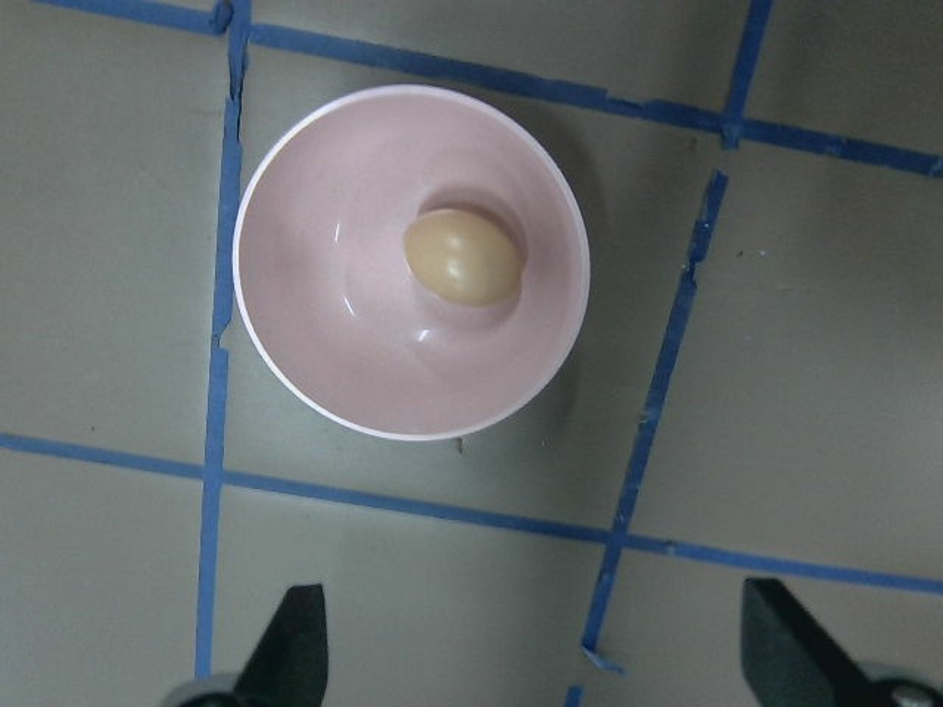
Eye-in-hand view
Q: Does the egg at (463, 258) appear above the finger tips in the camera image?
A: Yes.
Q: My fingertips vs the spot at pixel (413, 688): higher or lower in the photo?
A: Higher.
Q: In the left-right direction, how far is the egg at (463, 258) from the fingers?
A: 19 mm to the left.
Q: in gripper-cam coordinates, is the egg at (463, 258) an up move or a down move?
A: Up.
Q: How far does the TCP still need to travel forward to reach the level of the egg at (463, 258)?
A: Approx. 165 mm.
